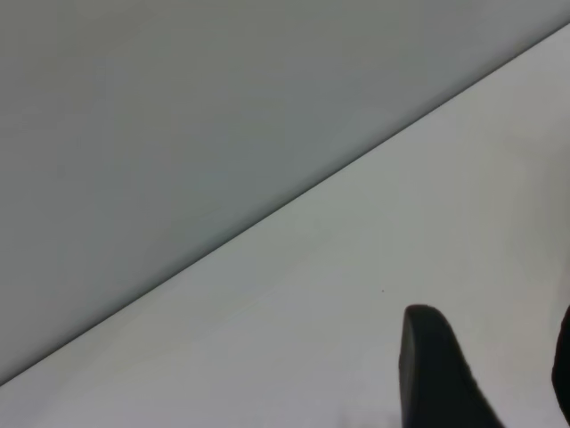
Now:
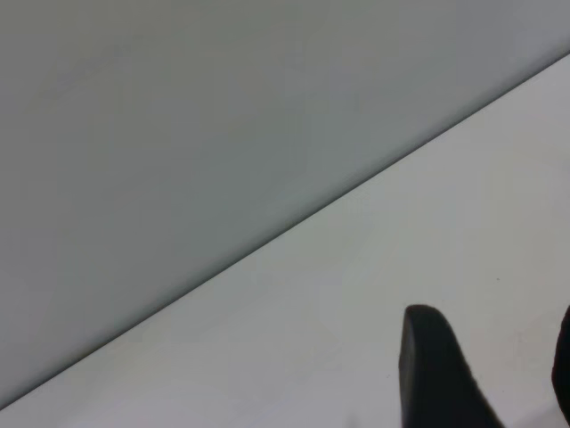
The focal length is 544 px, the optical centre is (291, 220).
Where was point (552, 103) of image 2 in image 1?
[518, 93]
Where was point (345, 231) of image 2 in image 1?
[320, 217]
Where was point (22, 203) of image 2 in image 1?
[3, 191]
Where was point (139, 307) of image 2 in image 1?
[120, 293]
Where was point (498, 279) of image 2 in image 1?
[465, 261]
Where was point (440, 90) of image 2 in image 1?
[411, 80]
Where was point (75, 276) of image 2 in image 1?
[55, 263]
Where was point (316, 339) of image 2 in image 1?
[293, 321]
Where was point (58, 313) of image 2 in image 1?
[39, 300]
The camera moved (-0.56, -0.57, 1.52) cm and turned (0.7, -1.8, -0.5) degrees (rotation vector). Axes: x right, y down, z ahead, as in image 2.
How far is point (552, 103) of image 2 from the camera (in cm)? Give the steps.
Match in image 1: (518, 93)
Lens distortion: small
With the camera's turn undone = (518, 93) rotated by (-0.7, 1.8, 0.5) degrees = (539, 100)
Shift in x = 539 - 552 = -13 px
Pixels from centre = 539 - 291 = 248 px
Depth = (focal length * move right - pixels from centre * move ahead) / shift = (544 * (-0.56) - 248 * 1.52) / (-13) = (-304.64 - 376.96) / (-13) = -681.6 / (-13) = 52.4 cm
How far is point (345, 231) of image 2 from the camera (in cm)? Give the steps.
Match in image 1: (320, 217)
Lens distortion: small
With the camera's turn undone = (320, 217) rotated by (-0.7, 1.8, 0.5) degrees = (337, 224)
Shift in x = 337 - 345 = -8 px, too small to triangulate
Estimated depth: about 50.8 cm
